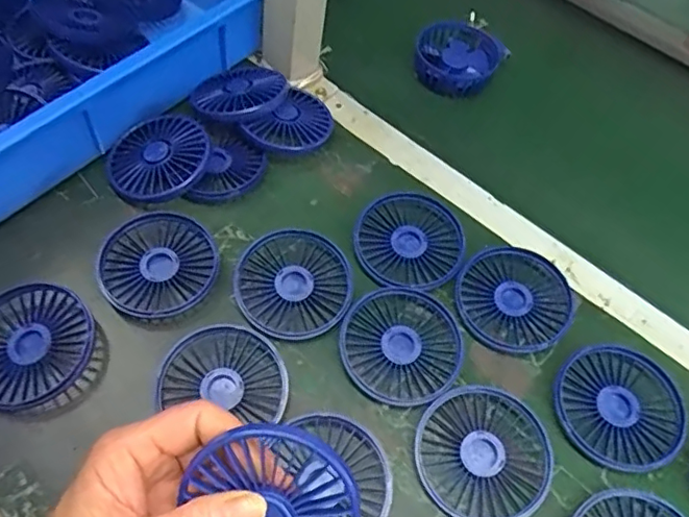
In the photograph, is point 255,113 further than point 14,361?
Yes

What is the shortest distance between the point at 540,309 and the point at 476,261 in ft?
0.198

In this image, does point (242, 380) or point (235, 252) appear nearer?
point (242, 380)

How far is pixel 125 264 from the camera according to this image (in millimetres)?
447

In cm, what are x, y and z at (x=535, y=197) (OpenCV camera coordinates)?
(28.7, -9.2, 89.7)

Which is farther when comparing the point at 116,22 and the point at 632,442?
the point at 116,22

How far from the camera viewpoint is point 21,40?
0.574m

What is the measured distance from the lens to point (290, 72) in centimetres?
56.1

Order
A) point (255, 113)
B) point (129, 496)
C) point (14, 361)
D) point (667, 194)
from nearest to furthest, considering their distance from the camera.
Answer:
point (129, 496), point (14, 361), point (255, 113), point (667, 194)

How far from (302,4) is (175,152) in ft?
0.557

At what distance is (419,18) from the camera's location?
791 millimetres

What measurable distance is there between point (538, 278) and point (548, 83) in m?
0.473

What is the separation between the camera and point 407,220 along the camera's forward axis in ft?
1.608

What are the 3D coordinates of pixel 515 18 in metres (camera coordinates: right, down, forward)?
(0.232, -0.326, 0.808)

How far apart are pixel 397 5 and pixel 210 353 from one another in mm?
560

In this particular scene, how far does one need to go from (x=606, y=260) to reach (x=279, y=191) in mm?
608

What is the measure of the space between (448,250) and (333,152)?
5.51 inches

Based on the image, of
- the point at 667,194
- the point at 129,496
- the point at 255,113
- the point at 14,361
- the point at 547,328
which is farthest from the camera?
the point at 667,194

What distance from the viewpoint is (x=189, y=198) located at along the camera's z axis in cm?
48.2

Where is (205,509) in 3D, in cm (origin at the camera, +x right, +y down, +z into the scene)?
(-6.3, 11.3, 26.6)

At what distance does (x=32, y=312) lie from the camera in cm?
42.8

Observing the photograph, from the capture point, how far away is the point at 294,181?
0.512 metres

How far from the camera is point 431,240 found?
19.01 inches
